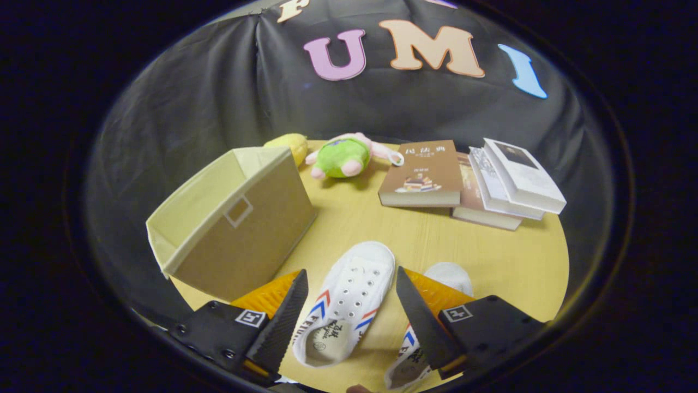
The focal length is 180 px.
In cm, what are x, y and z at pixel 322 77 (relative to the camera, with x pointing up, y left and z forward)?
(68.4, 14.9, 63.3)

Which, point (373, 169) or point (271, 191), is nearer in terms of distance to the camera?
point (271, 191)

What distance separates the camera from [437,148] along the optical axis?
17.52 inches

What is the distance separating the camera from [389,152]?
436 mm

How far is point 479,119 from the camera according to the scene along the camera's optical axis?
0.490 meters

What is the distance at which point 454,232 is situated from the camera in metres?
0.295

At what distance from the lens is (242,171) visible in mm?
369

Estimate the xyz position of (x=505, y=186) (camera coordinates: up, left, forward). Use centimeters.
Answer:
(4.0, -30.7, 26.2)

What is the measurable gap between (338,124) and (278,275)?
2.601ft

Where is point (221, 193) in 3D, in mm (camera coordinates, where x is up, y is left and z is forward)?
(26, 302, 330)

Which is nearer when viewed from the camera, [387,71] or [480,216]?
[480,216]

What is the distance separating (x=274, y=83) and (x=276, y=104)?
6.10 inches

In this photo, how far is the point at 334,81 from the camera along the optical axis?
2.073ft

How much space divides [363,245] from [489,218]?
0.872ft

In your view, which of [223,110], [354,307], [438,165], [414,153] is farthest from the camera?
[223,110]

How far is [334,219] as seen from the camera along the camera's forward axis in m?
0.368

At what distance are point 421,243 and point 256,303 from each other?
27.7 cm

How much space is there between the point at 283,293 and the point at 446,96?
0.784 meters

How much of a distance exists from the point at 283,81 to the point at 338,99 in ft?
1.203

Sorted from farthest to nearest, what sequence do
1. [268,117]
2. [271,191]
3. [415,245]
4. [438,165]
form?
[268,117] → [438,165] → [415,245] → [271,191]

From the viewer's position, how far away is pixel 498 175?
0.297 m

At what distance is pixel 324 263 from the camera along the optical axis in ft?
0.952
